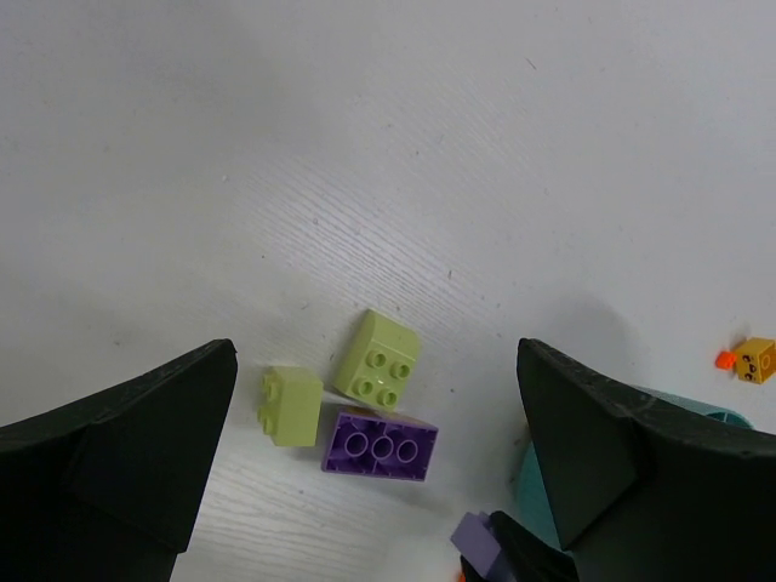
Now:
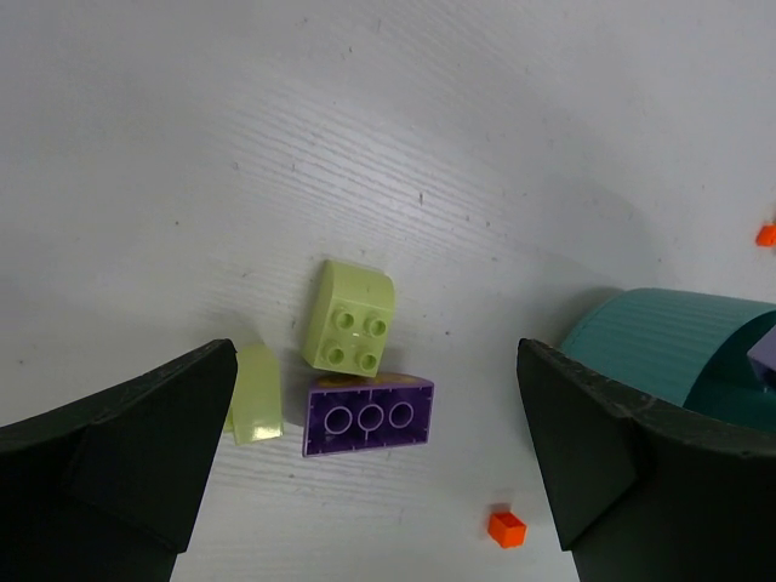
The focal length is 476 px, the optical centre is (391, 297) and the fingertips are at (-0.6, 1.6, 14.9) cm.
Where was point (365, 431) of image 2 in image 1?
[375, 459]
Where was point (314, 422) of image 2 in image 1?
[337, 441]
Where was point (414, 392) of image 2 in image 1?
[421, 433]
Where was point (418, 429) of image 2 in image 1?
[419, 467]
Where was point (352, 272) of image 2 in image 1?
[388, 322]
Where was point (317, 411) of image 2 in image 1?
[341, 432]
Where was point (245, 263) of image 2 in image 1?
[303, 299]
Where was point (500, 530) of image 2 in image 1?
out of view
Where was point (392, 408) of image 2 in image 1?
[401, 443]
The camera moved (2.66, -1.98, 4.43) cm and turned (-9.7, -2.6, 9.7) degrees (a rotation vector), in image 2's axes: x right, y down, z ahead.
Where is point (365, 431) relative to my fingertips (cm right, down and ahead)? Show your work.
In image 1: (375, 459)
Lens distortion: small
Without the rotation = (375, 459) rotated by (9.7, 2.6, -9.7) degrees = (417, 372)
Disparity in y = 372 − 431 = -59 px
Pixels from centre = 372 − 297 = 75 px
Depth = (focal length × move down − pixels from centre × move ahead) ÷ disparity = (476 × (-1.98) − 75 × 4.43) ÷ (-59) = (-942.48 − 332.25) ÷ (-59) = -1274.73 ÷ (-59) = 21.6 cm
Right of the camera = (x − centre x) × depth ÷ focal length = (365 − 391) × 21.6 ÷ 476 = -1.2 cm
Down from the camera = (y − centre y) × depth ÷ focal length = (431 − 297) × 21.6 ÷ 476 = 6.1 cm
From the fingertips = (right, down, depth) − fingertips = (-1.2, 6.1, 21.6) − (-0.6, 1.6, 14.9) = (-0.6, 4.5, 6.7) cm
Would the fingertips close on that exact spot? no
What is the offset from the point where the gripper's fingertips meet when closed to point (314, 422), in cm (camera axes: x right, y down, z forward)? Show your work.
In image 1: (337, 441)
Lens distortion: small
Without the rotation = (337, 441) rotated by (9.7, 2.6, -9.7) degrees = (378, 361)
Disparity in x = 378 − 314 = 64 px
Pixels from centre = 378 − 391 = -13 px
Depth = (focal length × move right − pixels from centre × move ahead) ÷ disparity = (476 × 2.66 − (-13) × 4.43) ÷ 64 = (1266.16 − (-57.59)) ÷ 64 = 1323.75 ÷ 64 = 20.7 cm
Right of the camera = (x − centre x) × depth ÷ focal length = (314 − 391) × 20.7 ÷ 476 = -3.3 cm
Down from the camera = (y − centre y) × depth ÷ focal length = (422 − 297) × 20.7 ÷ 476 = 5.4 cm
From the fingertips = (right, down, depth) − fingertips = (-3.3, 5.4, 20.7) − (-0.6, 1.6, 14.9) = (-2.7, 3.8, 5.8) cm
Would the fingertips close on that exact spot? no
